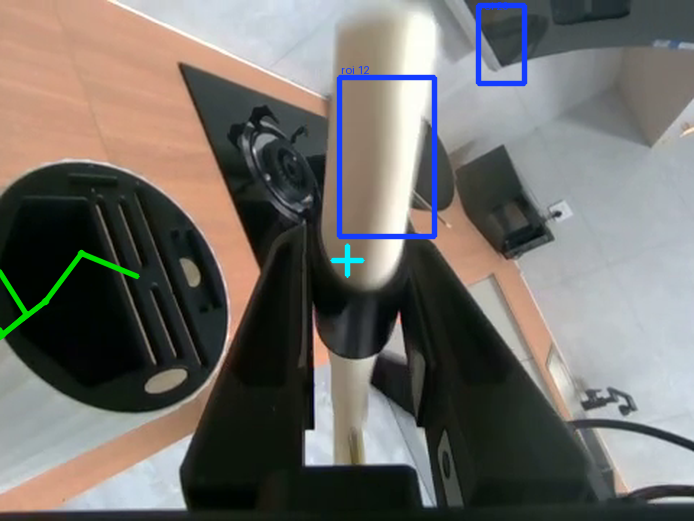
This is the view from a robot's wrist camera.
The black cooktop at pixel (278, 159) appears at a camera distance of 818 mm.
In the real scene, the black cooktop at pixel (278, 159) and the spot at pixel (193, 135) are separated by 172 mm, point to point.
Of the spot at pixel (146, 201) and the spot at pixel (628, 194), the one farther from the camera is the spot at pixel (628, 194).
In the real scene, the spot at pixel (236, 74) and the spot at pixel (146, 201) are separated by 687 mm, point to point.
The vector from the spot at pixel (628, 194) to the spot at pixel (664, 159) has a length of 138 mm.
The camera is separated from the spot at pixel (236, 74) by 869 mm.
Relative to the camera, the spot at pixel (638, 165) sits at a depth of 1525 mm.
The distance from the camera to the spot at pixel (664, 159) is 1484 mm.
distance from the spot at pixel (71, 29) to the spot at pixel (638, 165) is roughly 1596 mm
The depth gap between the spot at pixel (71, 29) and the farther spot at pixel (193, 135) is 128 mm.
